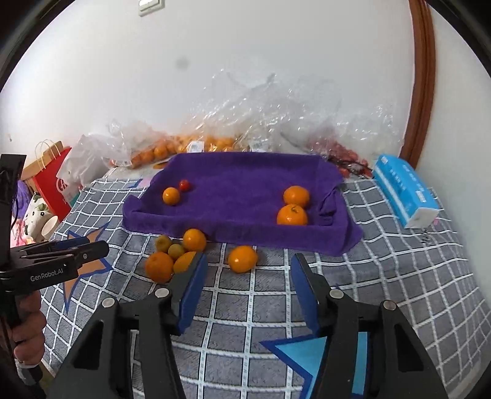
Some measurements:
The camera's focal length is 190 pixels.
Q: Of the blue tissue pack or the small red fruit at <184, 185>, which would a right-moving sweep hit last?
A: the blue tissue pack
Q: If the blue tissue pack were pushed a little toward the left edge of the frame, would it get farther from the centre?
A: no
